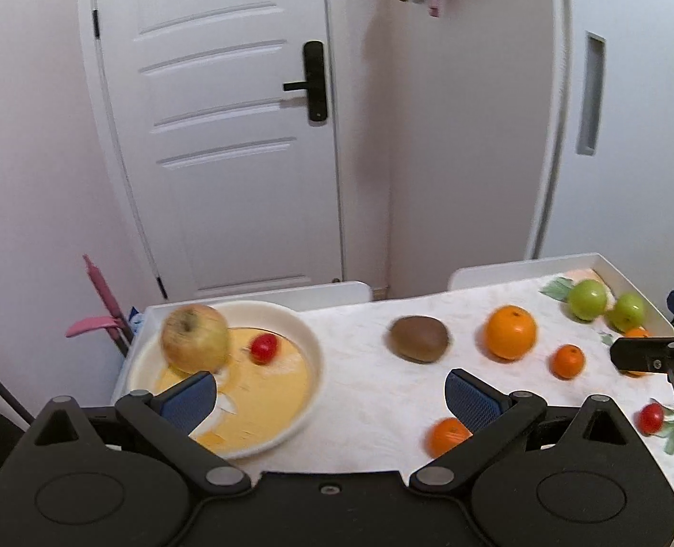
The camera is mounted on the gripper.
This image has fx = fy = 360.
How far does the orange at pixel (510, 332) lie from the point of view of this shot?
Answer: About 331 millimeters.
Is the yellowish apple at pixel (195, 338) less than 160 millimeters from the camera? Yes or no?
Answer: No.
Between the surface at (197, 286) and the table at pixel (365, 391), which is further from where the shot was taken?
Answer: The surface at (197, 286).
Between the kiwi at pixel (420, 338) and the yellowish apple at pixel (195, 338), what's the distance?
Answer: About 220 millimeters.
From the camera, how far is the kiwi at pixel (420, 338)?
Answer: About 349 millimeters.
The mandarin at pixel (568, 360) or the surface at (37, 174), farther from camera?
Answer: The surface at (37, 174).
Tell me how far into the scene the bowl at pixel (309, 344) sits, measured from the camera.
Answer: About 357 millimeters.
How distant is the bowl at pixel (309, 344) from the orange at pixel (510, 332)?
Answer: About 208 millimeters.
